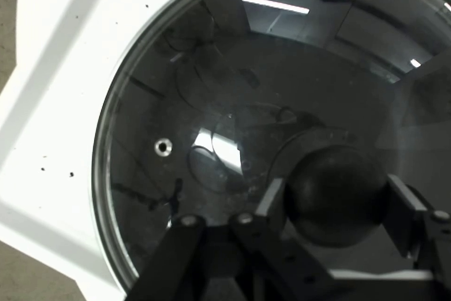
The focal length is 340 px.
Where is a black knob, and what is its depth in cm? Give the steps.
Location: (337, 194)
Edges: (336, 145), (336, 247)
Apparent size = 247 - 145 = 102 px
Actual size ≈ 4.8 cm
Distance = focal length · actual size / apparent size = 340 · 4.8 / 102 = 16.0 cm
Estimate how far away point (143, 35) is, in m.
0.190
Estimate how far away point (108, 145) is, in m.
0.194
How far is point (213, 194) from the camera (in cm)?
20.2
